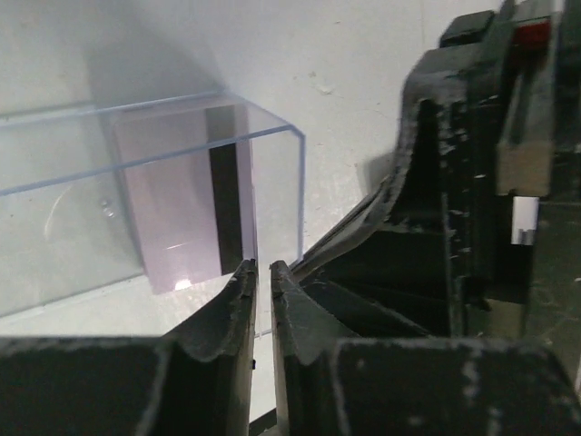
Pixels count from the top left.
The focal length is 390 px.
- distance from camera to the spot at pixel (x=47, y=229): 6.6 inches
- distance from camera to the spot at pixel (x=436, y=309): 4.7 inches
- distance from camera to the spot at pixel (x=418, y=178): 3.7 inches
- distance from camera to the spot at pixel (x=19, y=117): 5.6 inches
